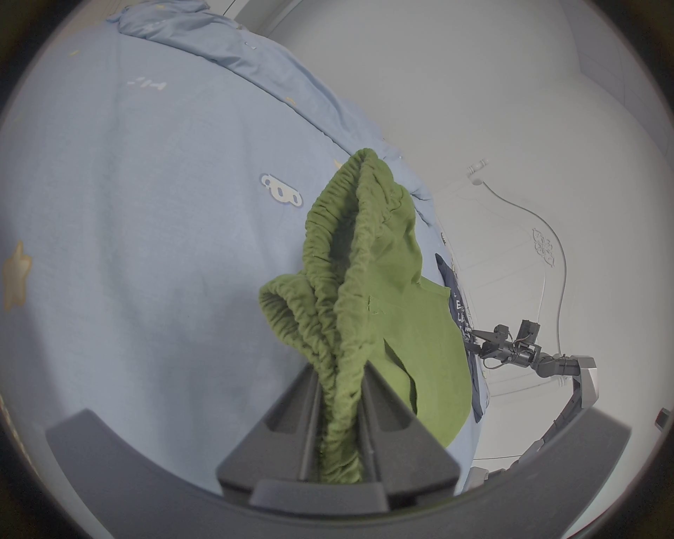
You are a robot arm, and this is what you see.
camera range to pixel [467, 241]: 0.969 m
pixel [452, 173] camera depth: 1.115 m
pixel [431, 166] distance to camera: 1.256 m
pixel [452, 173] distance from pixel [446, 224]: 0.422 m
